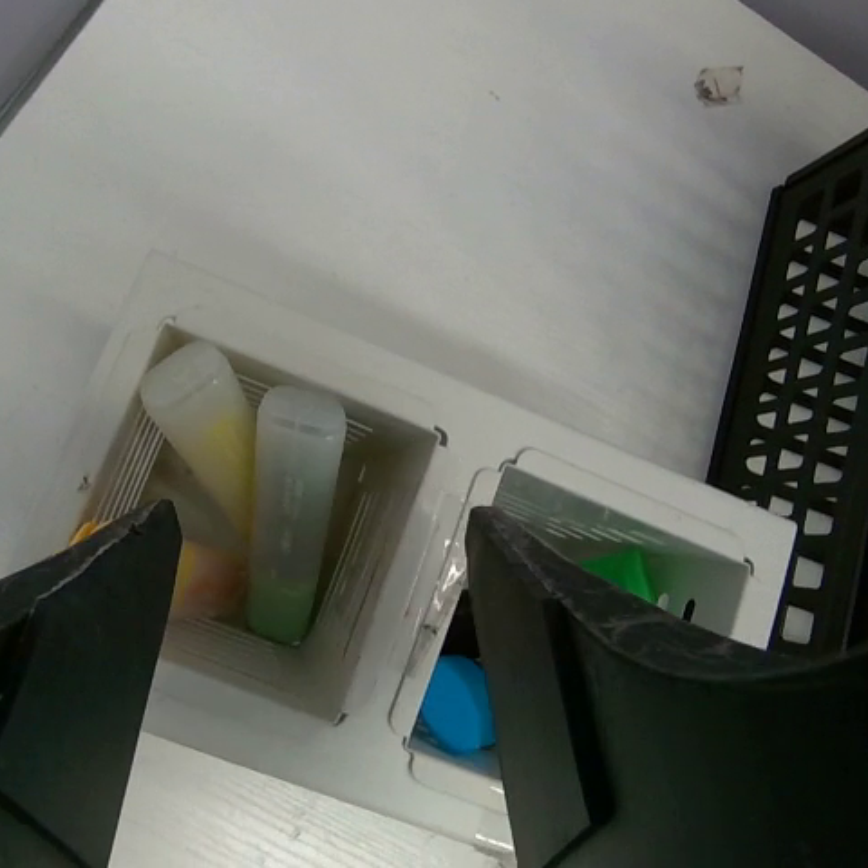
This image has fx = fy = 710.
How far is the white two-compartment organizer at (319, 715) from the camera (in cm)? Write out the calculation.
Actual size ≈ 10.4 cm
Edges: (311, 787), (479, 391)
Apparent size = √((479 − 311)² + (787 − 391)²) = 430 px
Depth = focal length × actual size ÷ apparent size = 710 × 10.4 ÷ 430 = 17.2 cm
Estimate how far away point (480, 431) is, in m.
0.180
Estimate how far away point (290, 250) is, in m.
0.316
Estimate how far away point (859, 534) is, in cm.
24.7
